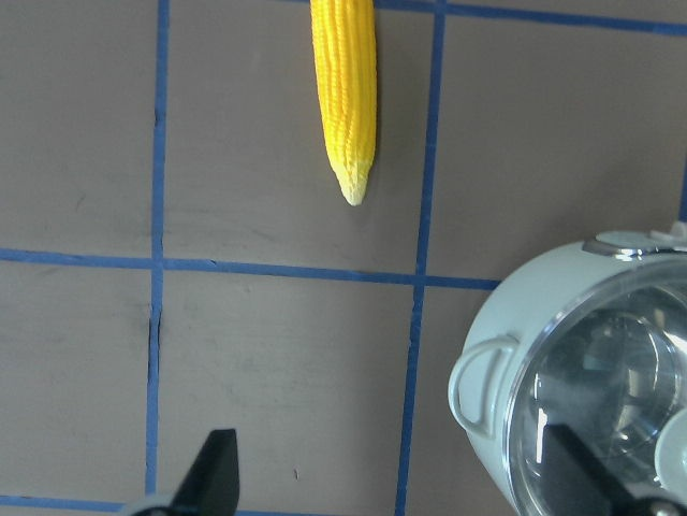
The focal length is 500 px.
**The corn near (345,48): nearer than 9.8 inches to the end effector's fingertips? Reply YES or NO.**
NO

